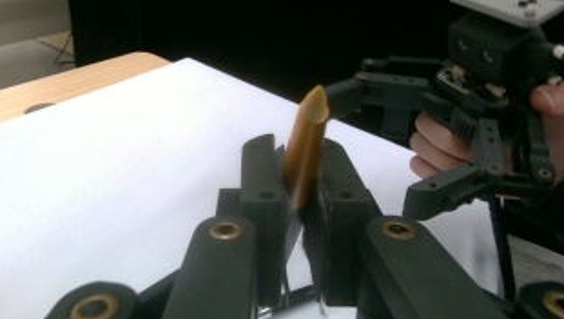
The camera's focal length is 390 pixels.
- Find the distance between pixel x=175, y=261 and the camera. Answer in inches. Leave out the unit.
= 12.1
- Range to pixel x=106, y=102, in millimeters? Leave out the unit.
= 476
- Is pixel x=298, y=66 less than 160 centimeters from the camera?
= Yes.
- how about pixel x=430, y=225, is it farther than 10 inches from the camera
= Yes.
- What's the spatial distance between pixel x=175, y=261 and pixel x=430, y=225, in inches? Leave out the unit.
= 10.3
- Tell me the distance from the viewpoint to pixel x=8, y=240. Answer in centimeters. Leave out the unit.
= 28.3
